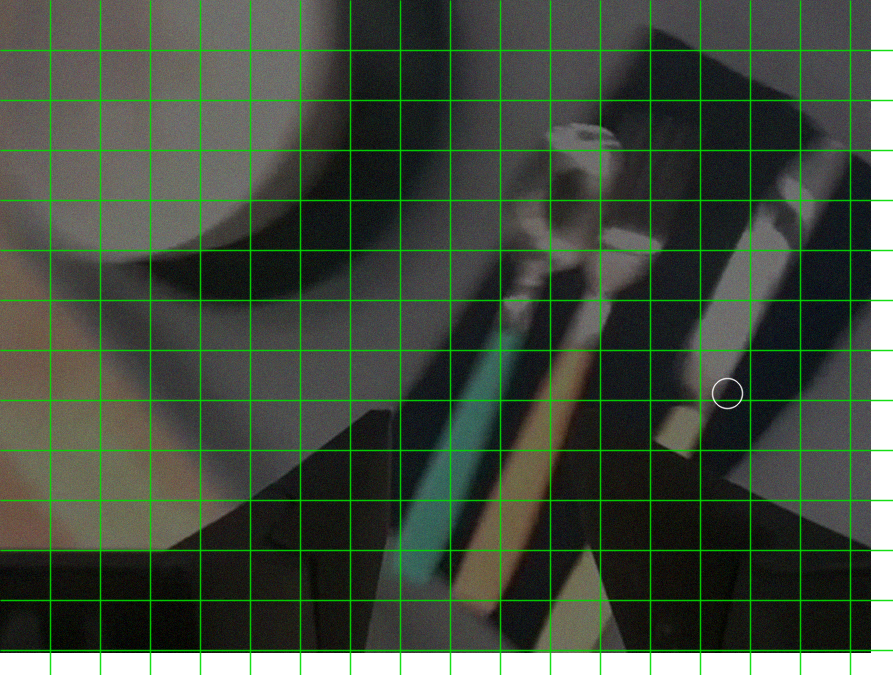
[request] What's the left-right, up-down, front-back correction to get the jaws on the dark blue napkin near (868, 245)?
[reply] Right by 14.0 cm, then up by 1.3 cm, then forward by 10.2 cm.
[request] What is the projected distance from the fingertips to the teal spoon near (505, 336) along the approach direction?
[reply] 12.5 cm.
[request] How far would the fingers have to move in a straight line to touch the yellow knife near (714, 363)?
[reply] 13.7 cm.
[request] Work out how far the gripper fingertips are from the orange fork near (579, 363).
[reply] 12.5 cm.
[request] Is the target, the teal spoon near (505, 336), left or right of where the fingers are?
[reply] Right.
